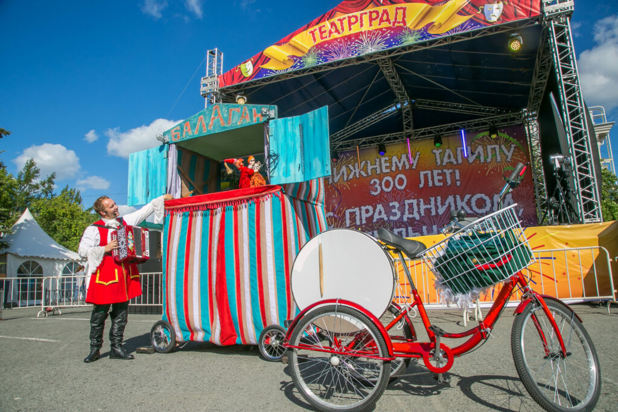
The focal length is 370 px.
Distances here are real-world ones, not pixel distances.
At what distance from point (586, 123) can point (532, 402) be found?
26.1ft

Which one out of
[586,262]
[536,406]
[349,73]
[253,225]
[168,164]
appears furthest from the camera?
[349,73]

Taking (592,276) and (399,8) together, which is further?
(399,8)

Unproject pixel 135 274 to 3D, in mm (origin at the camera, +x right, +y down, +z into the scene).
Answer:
(-1909, 757, 4047)

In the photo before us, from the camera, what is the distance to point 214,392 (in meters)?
2.69

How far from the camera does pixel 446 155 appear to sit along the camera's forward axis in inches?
506

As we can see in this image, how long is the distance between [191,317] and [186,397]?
1.55m

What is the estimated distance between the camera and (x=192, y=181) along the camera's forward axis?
19.0 ft

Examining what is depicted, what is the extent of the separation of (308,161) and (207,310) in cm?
211

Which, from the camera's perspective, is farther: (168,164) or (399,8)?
(399,8)

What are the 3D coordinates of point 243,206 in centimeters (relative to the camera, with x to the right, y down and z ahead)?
(-72, 1, 402)

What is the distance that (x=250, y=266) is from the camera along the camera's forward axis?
12.7 ft

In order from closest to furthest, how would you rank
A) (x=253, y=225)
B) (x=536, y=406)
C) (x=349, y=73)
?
(x=536, y=406) → (x=253, y=225) → (x=349, y=73)

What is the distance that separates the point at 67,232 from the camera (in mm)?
27375

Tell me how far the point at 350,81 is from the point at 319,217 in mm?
7253

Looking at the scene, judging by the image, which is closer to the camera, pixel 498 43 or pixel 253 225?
pixel 253 225

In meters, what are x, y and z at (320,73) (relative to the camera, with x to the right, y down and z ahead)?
(0.33, -3.76, 10.41)

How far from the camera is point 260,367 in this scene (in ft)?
11.0

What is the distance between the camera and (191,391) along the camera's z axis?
2736mm

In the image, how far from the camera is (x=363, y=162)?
46.1ft

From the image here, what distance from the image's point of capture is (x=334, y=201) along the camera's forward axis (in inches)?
558

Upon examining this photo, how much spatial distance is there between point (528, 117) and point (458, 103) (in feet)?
7.17

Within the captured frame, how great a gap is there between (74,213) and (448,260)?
31.9 metres
